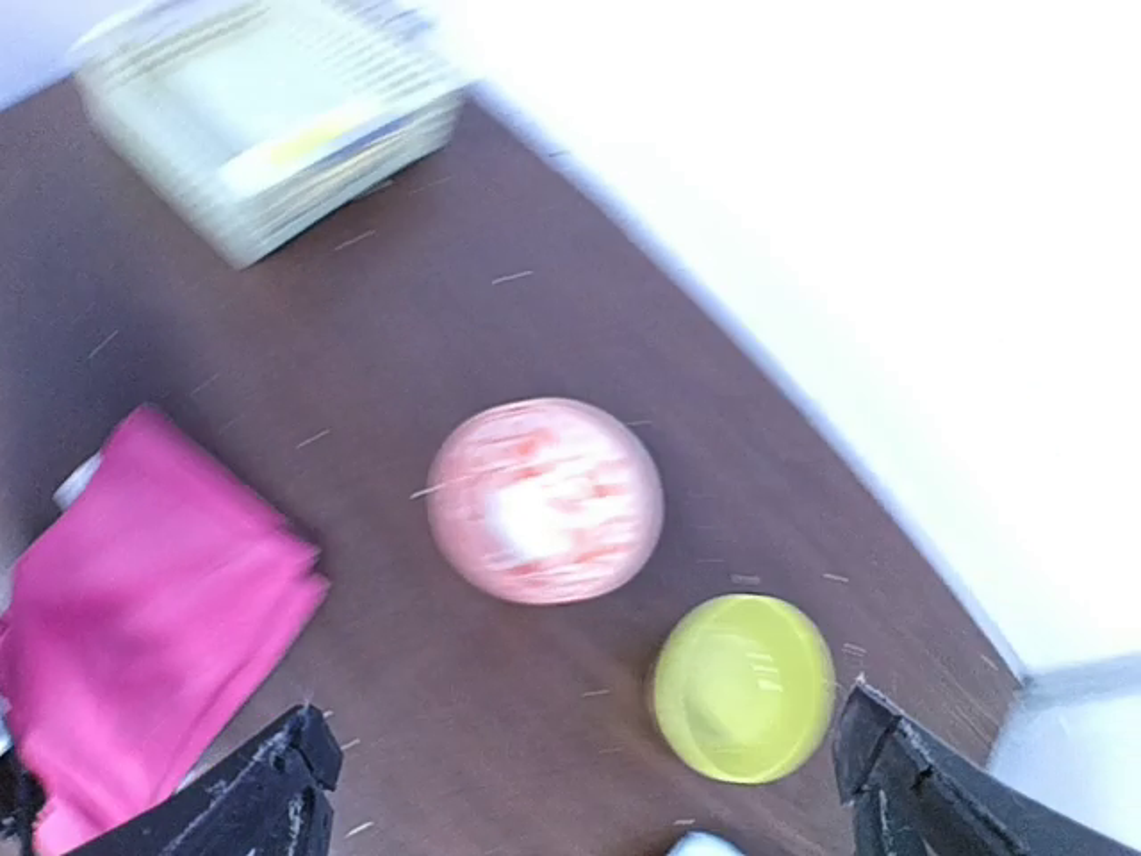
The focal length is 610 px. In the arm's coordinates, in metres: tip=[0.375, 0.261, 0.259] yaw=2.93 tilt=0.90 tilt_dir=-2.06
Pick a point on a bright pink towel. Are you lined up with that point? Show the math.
Bright pink towel: pixel (168, 589)
Where the gripper would land if lowered vertically: (441, 708)
Gap right in the picture ≈ -0.163 m
Gap up in the picture ≈ 0.049 m
Picture right, in the arm's axes = (cos(yaw), sin(yaw)) = (cos(2.93), sin(2.93)) = (-0.978, 0.210)
Picture up, in the arm's axes = (-sin(yaw), cos(yaw)) = (-0.210, -0.978)
Move = gap right * picture right + gap up * picture up = -0.163 * (-0.978, 0.210) + 0.049 * (-0.210, -0.978) = (0.149, -0.082) m
Goal = tip + move = (0.375, 0.261) + (0.149, -0.082) = (0.524, 0.179) m
Length of the move = sqrt(0.149^2 + (-0.082)^2) = 0.170 m
Lined up (within 0.02 m)? 0.170 >= 0.02, so no
